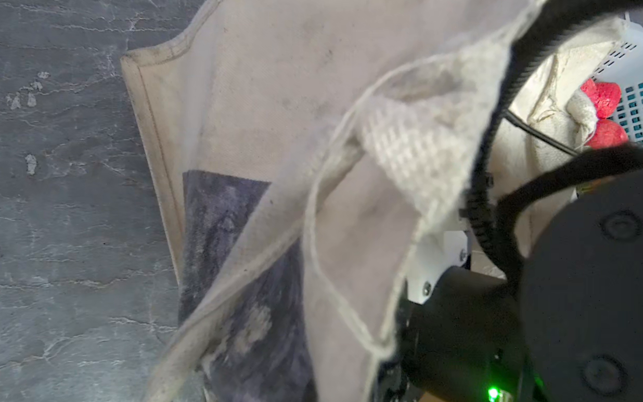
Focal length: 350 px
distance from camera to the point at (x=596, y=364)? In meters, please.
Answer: 0.062 m
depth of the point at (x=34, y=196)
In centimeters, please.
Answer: 26.7 cm
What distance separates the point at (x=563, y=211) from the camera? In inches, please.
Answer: 3.0 in
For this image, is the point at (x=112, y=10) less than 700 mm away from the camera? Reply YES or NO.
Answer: YES
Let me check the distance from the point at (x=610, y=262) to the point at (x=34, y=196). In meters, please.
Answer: 0.339 m
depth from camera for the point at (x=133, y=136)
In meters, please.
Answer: 0.299 m
